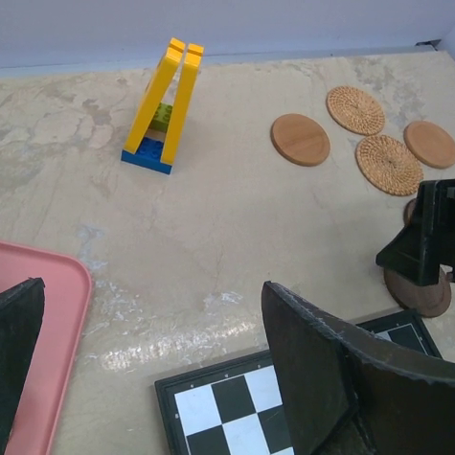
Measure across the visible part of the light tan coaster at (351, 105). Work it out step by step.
Physical span: about 9.9 cm
Edges: (327, 96), (383, 124)
Span in the image = sqrt((383 - 327)^2 + (124 - 96)^2) = 63 px
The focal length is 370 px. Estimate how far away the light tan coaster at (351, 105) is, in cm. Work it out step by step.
Distance = focal length * physical span / span in the image = 370 * 9.9 / 63 = 58.1 cm
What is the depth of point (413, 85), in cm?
65.6
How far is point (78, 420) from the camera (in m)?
0.336
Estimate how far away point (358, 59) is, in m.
0.659
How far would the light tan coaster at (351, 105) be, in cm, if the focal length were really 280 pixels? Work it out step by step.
Distance = focal length * physical span / span in the image = 280 * 9.9 / 63 = 44.0 cm
